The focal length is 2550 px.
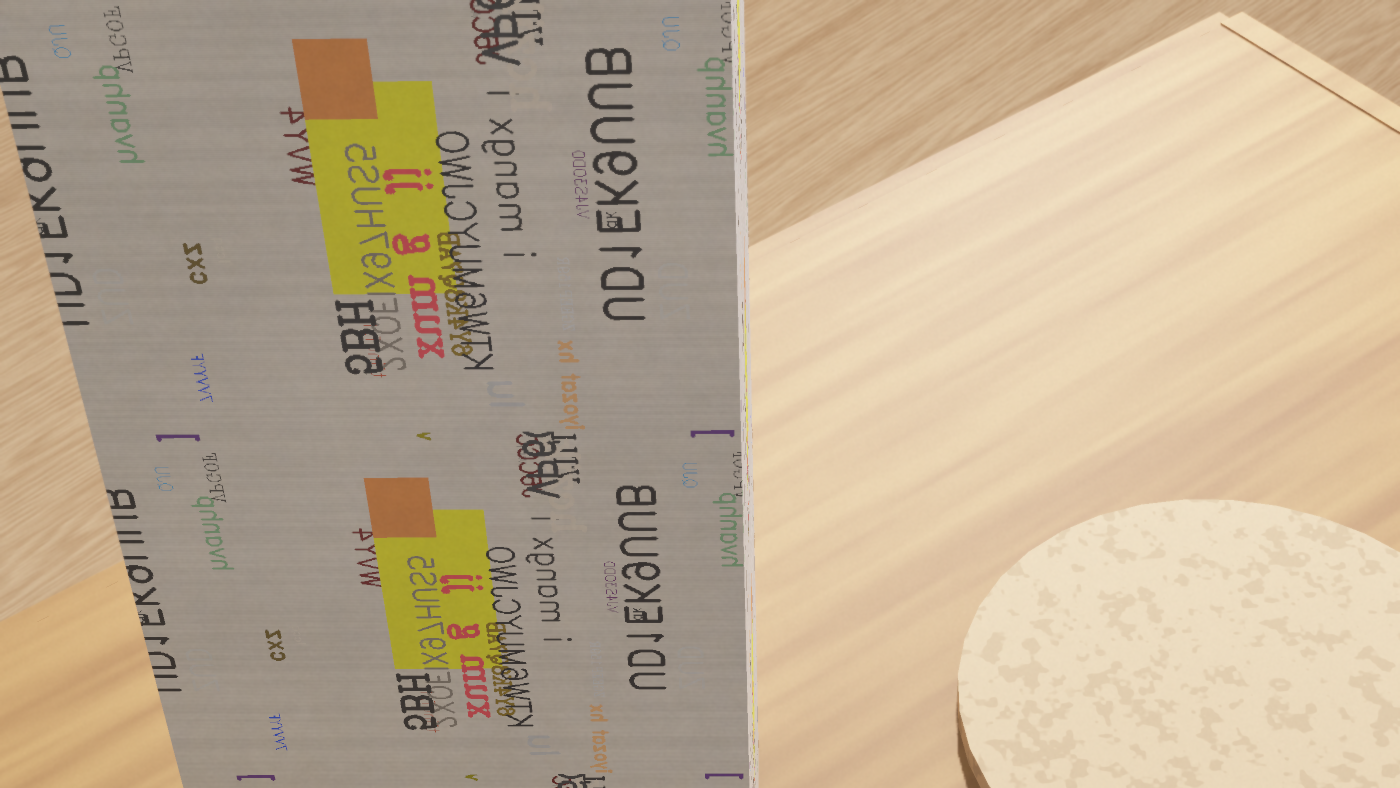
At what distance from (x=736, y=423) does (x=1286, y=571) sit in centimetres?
19.0

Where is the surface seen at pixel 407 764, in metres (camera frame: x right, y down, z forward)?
(-0.035, 0.045, 0.308)

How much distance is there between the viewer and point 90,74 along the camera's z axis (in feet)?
0.786

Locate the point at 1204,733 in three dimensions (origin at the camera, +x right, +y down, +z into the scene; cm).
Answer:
(8.0, 5.4, 40.5)

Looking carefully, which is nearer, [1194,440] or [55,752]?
[55,752]

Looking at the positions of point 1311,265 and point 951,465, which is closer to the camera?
point 951,465

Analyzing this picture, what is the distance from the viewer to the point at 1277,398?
468 millimetres

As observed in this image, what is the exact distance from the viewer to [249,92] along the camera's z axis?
9.48 inches

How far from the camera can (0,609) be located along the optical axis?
212.8 cm

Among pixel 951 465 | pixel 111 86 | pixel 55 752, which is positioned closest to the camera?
pixel 111 86

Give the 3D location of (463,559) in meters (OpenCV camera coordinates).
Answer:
(-0.026, 0.018, 0.283)

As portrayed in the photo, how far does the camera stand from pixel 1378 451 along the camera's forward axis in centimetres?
45.7

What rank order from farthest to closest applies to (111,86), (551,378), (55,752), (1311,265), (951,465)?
(1311,265) → (951,465) → (55,752) → (551,378) → (111,86)

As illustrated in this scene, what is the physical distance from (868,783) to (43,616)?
0.145 meters

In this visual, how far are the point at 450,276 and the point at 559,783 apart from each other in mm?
80

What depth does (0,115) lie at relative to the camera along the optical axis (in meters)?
2.646

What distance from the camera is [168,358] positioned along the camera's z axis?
26.4cm

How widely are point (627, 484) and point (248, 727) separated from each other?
0.062m

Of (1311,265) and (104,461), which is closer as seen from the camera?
(104,461)

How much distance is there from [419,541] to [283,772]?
4.5 cm

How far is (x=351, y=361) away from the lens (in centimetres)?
26.4

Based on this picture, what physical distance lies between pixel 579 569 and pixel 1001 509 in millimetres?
178

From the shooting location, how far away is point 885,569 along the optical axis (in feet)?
1.440
